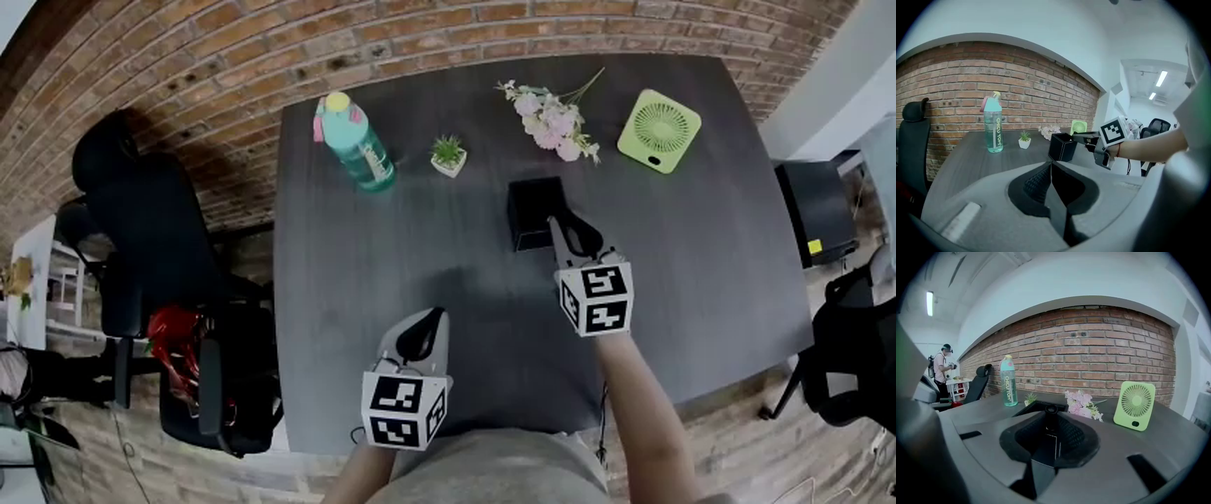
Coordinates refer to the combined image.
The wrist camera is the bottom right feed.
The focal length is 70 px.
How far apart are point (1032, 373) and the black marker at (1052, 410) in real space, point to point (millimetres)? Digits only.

556

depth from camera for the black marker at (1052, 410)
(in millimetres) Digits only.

103

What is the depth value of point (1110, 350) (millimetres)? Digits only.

420

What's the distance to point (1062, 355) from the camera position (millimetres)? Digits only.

530

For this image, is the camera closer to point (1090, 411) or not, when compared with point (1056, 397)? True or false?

True

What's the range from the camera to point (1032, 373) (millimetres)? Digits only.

627

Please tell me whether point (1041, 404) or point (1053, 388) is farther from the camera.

point (1053, 388)

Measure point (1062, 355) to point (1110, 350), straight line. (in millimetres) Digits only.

336

